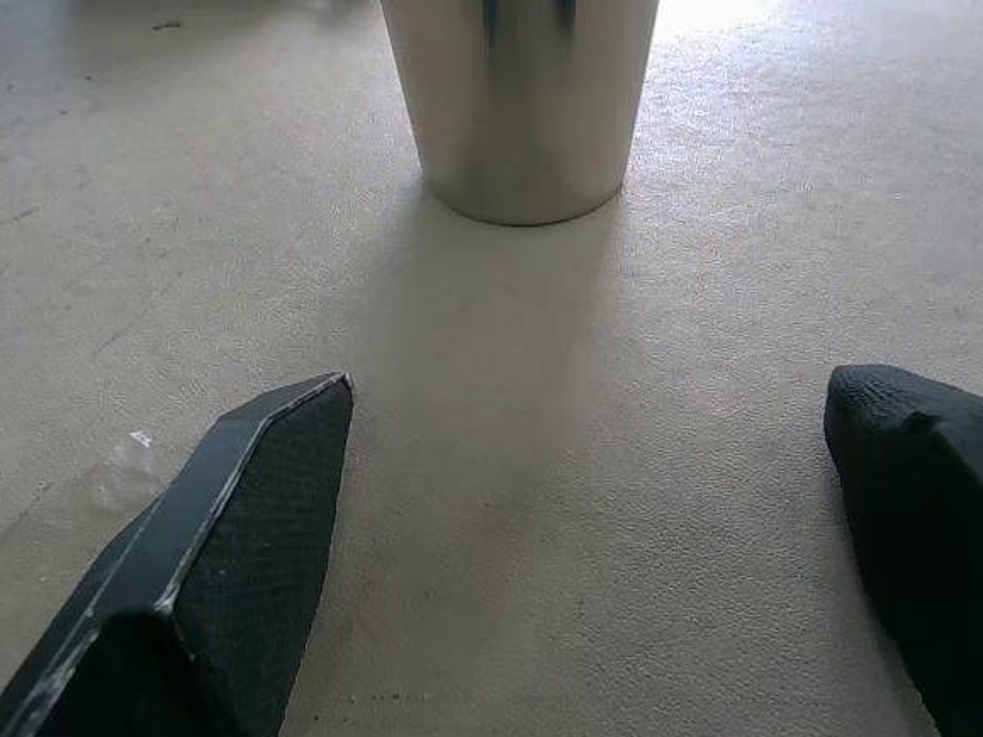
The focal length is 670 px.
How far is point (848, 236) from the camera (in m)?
0.135
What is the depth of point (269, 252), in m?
0.136
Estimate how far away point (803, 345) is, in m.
0.115
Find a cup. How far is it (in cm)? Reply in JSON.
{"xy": [518, 73], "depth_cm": 11.3}
